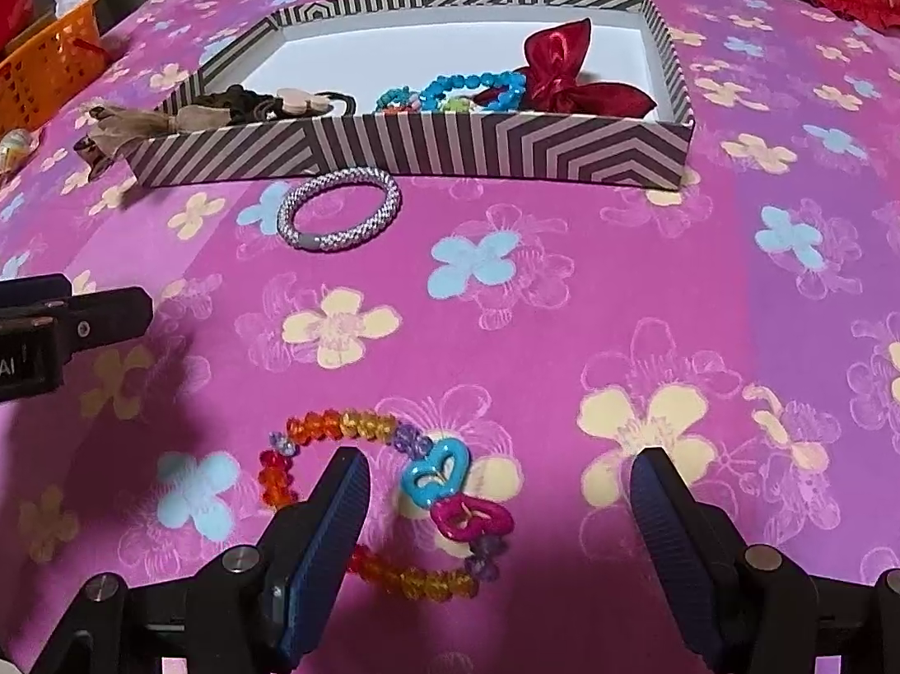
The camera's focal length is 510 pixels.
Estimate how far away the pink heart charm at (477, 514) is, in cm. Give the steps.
Actual size ~ 2.1 cm
Edge pixels: (434, 523), (508, 509)
Size in the image = sqrt((508 - 434)**2 + (523 - 509)**2) = 75 px
Distance from the camera = focal length * actual size / size in the image = 510 * 2.1 / 75 = 14.3 cm
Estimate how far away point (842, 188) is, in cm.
22.7
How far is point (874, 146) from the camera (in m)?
0.255
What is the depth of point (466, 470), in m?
0.149
